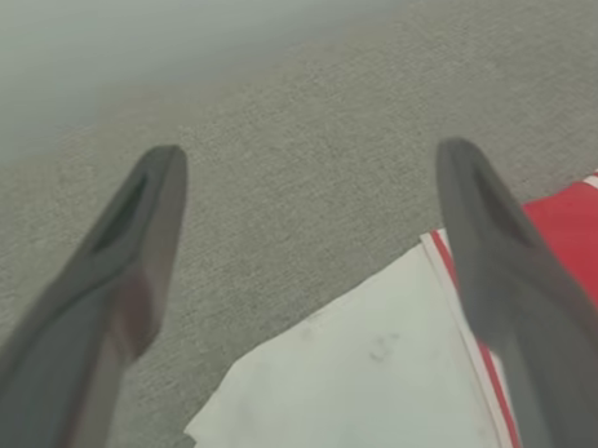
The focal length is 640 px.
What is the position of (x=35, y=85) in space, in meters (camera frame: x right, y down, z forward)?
(-0.205, -0.107, 0.492)

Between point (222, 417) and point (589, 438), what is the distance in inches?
8.40

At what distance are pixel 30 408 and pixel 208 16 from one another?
48.0cm

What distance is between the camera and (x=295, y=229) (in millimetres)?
308

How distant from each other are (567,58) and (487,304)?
0.334 meters

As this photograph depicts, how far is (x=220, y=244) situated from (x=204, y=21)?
0.271 meters

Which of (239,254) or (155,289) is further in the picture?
(239,254)

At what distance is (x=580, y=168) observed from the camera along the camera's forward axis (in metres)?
0.317

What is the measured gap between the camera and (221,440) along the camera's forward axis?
0.844 ft

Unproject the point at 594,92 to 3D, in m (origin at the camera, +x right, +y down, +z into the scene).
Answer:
(0.171, -0.075, 0.349)

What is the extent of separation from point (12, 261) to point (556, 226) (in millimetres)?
257

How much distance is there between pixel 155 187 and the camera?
0.092 m

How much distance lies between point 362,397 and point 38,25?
354mm

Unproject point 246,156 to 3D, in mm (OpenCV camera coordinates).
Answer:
(-29, -36, 339)

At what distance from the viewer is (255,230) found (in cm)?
31.0

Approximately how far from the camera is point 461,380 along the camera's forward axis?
0.865 ft

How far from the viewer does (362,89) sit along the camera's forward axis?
363mm

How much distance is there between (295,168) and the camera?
1.087 ft

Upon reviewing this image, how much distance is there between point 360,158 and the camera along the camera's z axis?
0.331m

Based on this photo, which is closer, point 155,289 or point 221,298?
point 155,289
